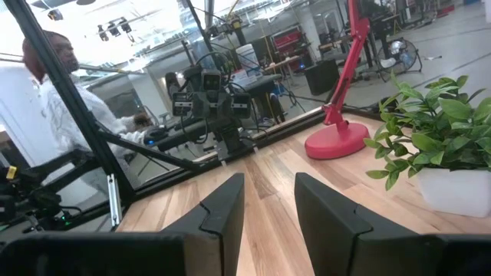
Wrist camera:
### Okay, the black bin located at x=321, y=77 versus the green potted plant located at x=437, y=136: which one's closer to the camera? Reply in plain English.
Looks like the green potted plant.

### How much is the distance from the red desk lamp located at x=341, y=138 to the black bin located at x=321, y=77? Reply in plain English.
About 176.9 inches, straight-line.

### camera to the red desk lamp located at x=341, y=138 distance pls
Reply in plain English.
22.0 inches from the camera.

